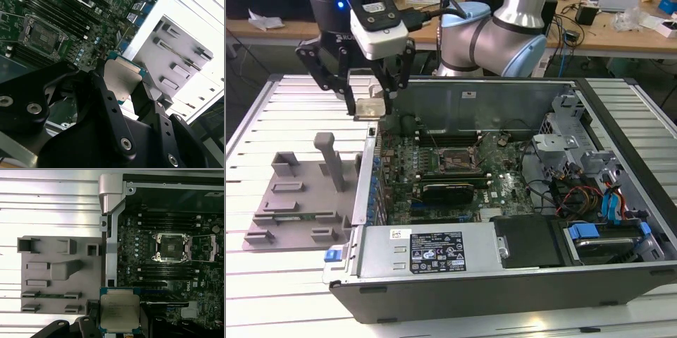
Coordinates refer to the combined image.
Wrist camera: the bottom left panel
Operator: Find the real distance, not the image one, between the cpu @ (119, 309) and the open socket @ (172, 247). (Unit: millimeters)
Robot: 271 millimeters
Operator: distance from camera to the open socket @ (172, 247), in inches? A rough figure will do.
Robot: 14 inches
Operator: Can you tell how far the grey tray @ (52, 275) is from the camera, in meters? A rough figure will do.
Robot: 0.23 meters
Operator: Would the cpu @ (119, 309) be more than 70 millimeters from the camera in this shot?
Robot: Yes
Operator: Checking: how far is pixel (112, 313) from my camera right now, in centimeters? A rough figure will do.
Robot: 15 centimeters
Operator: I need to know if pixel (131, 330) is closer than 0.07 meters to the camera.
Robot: No
